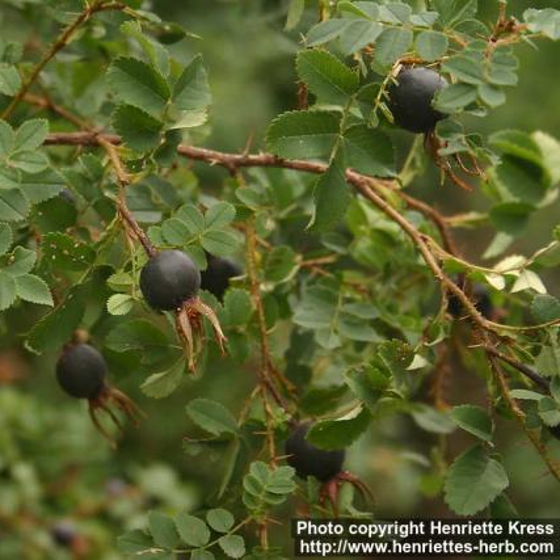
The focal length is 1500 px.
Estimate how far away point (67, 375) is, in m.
0.341
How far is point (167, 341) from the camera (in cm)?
32.3
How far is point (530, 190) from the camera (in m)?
0.288
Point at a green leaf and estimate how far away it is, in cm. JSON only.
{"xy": [331, 197], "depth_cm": 30.4}
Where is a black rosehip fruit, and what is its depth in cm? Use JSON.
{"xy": [415, 99], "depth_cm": 29.5}
